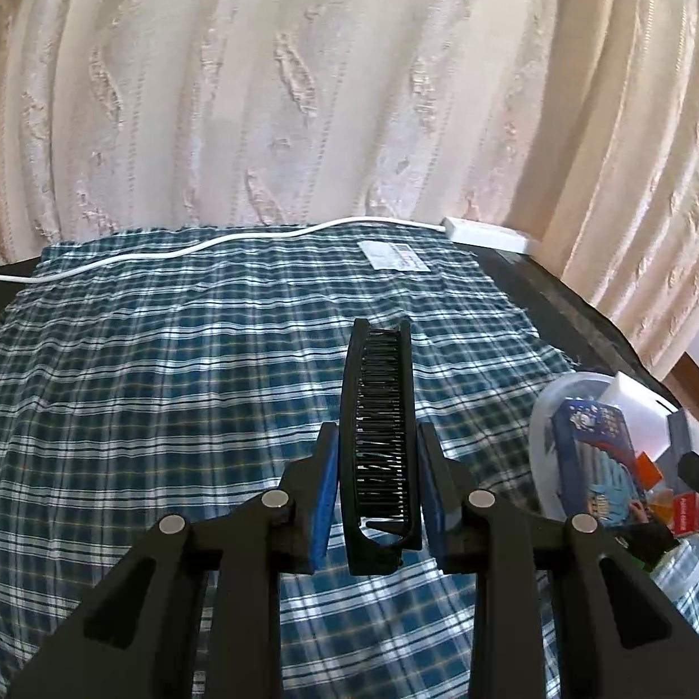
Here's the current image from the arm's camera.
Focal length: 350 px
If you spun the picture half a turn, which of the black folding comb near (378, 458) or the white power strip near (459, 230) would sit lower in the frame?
the white power strip
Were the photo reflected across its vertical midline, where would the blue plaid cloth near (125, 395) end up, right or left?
right
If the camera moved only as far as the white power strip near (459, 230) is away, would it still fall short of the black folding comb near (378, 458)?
no
